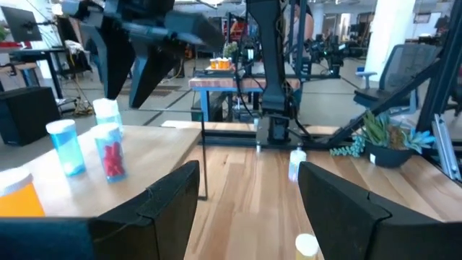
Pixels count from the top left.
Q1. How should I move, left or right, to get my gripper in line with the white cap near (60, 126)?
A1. left

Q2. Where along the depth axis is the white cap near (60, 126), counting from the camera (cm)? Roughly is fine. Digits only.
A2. 26

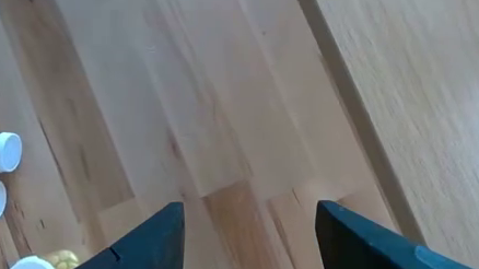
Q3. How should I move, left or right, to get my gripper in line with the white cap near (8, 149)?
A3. left

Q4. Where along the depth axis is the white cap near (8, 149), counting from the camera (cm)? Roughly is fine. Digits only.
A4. 23

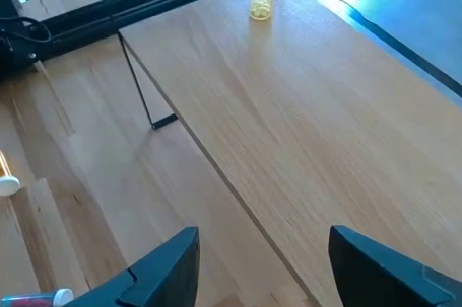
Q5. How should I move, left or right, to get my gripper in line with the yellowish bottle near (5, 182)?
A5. left

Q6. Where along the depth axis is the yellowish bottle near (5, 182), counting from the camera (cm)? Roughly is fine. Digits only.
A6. 38

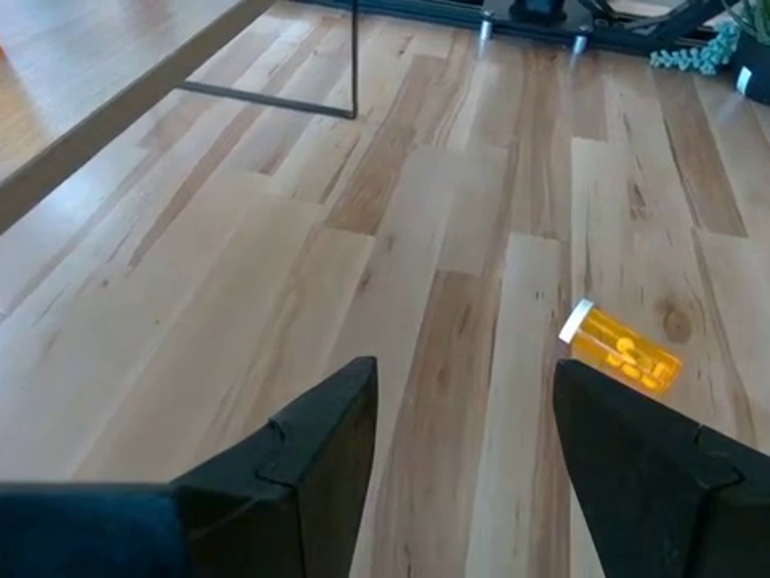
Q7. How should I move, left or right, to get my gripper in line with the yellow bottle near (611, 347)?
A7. right

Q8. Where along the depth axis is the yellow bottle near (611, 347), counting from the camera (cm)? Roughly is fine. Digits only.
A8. 29

